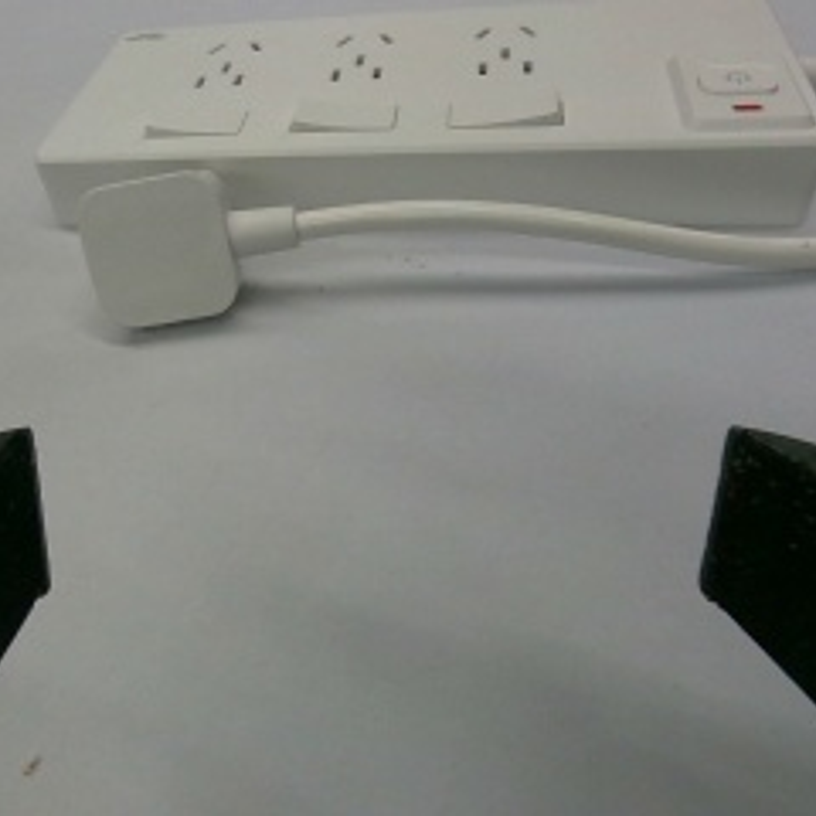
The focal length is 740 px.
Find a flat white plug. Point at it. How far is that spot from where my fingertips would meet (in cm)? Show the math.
Where the fingertips would meet: at (363, 450), depth ~ 11.2 cm
Flat white plug: at (158, 249), depth ~ 18.2 cm
Forward = object depth - fingertip depth = 18.2 - 11.2 = 7.0 cm
Right of the fingertips ~ -4.5 cm
Down from the fingertips ~ -4.5 cm
Total distance = sqrt(forward**2 + right**2 + down**2) = sqrt(7.0**2 + (-4.5)**2 + (-4.5)**2) = 9.5 cm
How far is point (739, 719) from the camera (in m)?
0.12
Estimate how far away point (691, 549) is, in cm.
13.6
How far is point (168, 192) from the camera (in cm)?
17.7
